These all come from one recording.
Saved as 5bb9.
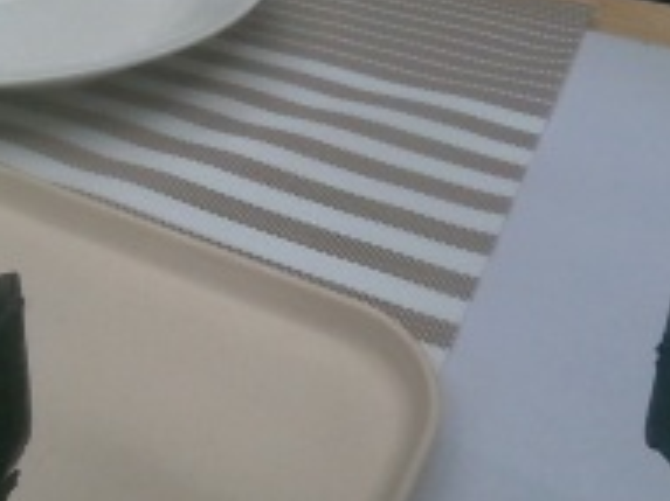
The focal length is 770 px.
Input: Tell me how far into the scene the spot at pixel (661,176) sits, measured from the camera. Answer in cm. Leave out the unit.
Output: 29.7
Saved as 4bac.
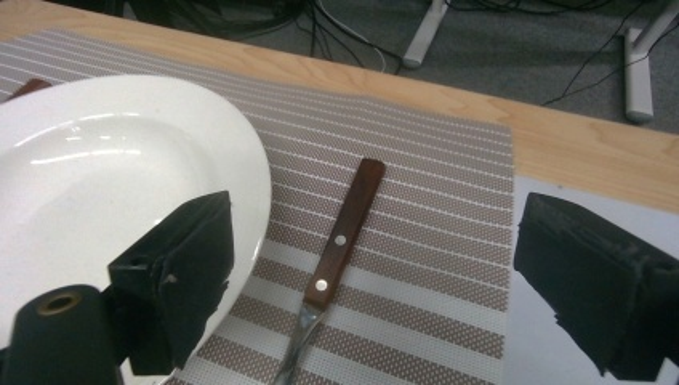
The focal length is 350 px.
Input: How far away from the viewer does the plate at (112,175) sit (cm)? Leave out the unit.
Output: 21.9
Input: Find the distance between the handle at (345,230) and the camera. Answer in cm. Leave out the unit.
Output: 19.5
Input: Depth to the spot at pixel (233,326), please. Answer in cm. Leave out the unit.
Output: 17.4
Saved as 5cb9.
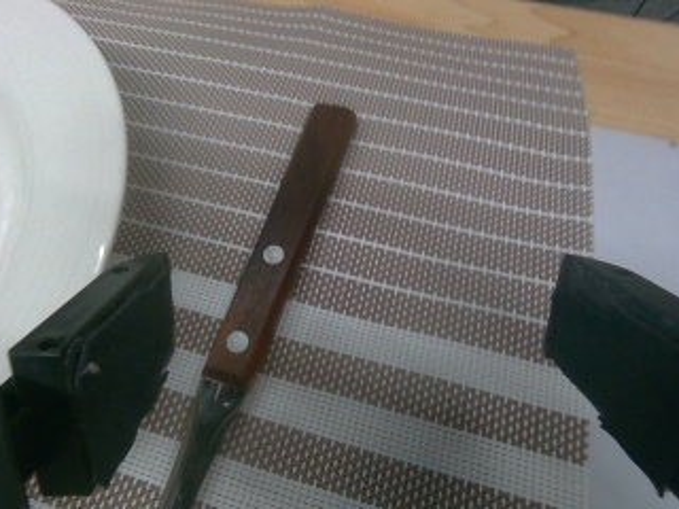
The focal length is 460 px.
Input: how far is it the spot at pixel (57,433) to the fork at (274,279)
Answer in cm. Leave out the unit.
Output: 7.3
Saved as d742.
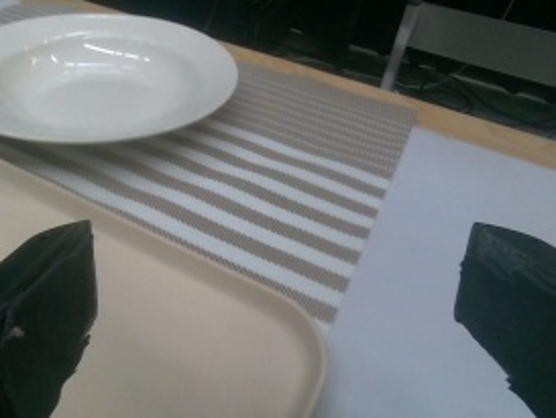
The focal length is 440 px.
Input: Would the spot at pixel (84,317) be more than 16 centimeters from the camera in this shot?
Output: no
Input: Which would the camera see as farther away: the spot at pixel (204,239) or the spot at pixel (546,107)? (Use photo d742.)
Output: spot at pixel (546,107)
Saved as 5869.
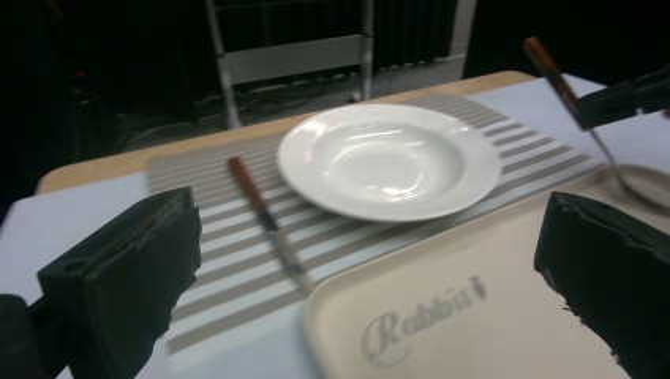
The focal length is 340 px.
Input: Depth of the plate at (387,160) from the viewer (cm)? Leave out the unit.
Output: 37.5
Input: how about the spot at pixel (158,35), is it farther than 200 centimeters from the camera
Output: no
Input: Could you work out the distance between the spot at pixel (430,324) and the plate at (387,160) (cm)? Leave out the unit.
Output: 19.4
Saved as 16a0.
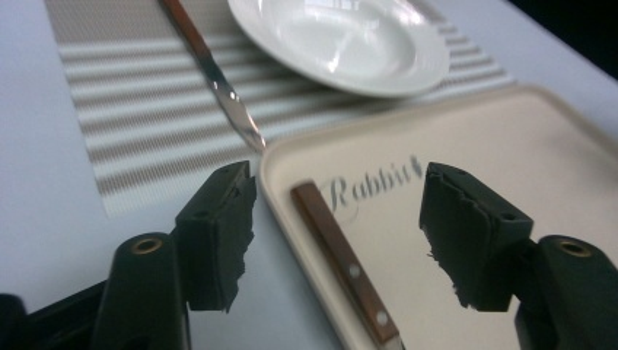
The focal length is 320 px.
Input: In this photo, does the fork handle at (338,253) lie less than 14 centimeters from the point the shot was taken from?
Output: no
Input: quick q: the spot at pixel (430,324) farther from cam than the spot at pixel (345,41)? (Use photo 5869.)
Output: no
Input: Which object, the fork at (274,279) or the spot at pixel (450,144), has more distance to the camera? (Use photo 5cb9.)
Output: spot at pixel (450,144)
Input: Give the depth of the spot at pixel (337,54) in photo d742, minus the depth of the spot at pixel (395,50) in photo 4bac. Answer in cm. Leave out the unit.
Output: 40.1
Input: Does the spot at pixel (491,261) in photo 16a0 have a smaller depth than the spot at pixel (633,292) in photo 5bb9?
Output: yes
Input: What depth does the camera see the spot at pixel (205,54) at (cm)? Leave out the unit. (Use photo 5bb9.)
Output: 34.6
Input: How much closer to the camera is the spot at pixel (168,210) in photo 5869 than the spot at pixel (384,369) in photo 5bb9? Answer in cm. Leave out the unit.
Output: 13.7
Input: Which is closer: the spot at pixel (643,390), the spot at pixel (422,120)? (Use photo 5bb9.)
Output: spot at pixel (643,390)
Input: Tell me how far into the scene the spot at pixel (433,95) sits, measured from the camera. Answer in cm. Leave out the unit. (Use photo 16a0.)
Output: 31.9
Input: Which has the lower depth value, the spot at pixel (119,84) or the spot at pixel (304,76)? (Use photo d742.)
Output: spot at pixel (119,84)
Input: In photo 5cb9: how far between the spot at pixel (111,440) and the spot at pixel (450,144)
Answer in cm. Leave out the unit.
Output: 13.8
